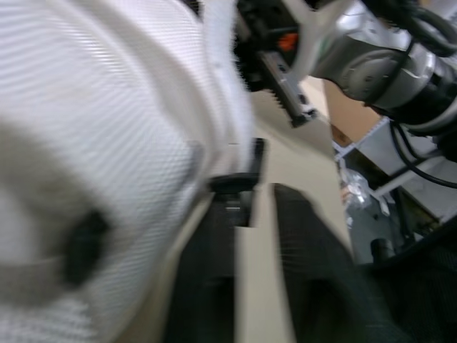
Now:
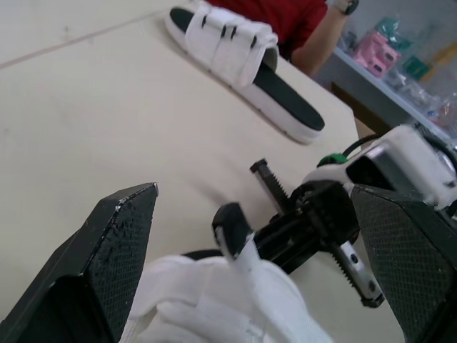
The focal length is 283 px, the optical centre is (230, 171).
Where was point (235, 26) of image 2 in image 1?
out of view
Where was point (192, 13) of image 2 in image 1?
out of view
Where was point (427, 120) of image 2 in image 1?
hidden
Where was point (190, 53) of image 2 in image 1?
out of view
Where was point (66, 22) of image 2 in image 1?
out of view
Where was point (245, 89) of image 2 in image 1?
out of view
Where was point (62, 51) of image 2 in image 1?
out of view
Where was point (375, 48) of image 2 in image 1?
out of view
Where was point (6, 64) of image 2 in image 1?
out of view
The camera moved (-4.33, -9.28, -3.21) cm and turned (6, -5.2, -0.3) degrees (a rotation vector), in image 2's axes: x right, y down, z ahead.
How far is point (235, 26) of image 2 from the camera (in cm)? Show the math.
In image 1: out of view, so can't triangulate
Depth by eye ≈ 33.6 cm
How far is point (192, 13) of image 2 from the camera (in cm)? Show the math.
In image 1: out of view, so can't triangulate
Depth by eye ≈ 38.0 cm
